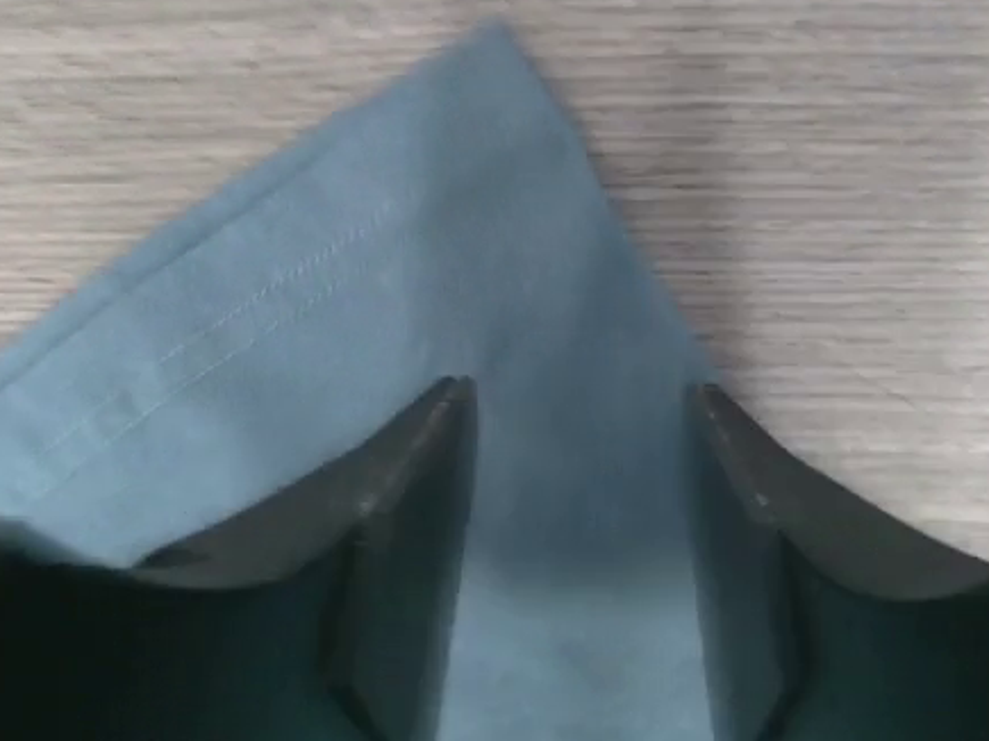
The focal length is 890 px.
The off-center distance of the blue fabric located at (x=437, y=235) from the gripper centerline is 2.4 cm left.
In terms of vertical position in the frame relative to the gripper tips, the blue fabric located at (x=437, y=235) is further up.
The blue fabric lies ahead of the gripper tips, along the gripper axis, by 2.5 cm.
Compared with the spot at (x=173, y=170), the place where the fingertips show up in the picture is lower.
